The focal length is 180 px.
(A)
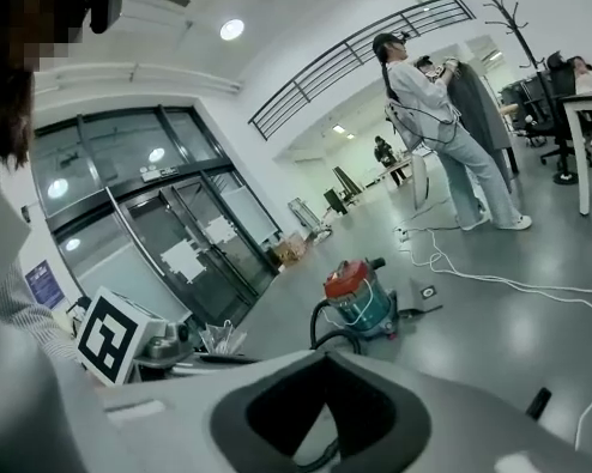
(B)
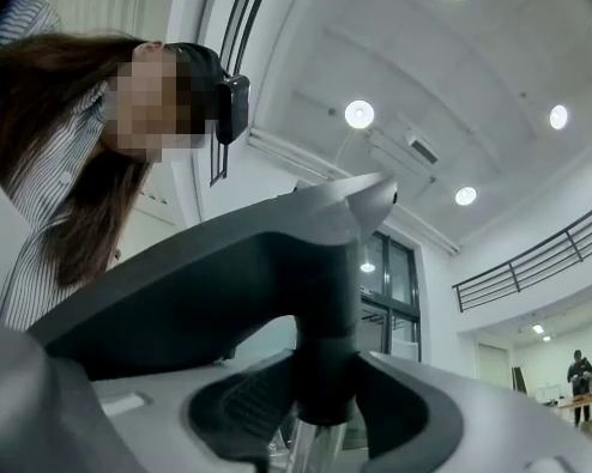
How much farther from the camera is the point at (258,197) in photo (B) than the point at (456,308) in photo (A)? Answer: 2.95 m
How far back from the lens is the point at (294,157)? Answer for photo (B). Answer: About 4.12 m
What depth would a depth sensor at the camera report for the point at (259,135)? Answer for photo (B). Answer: About 4.04 m
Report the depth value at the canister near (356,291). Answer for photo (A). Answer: About 0.83 m
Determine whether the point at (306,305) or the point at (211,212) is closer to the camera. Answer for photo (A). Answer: The point at (306,305)
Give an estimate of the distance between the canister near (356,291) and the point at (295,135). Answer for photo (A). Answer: About 4.59 m
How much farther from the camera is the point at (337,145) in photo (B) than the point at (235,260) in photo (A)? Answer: 0.85 m
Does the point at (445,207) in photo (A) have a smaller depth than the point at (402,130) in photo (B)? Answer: Yes
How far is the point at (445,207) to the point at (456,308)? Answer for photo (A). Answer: About 1.45 m
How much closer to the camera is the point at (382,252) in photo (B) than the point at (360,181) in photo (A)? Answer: 3.45 m
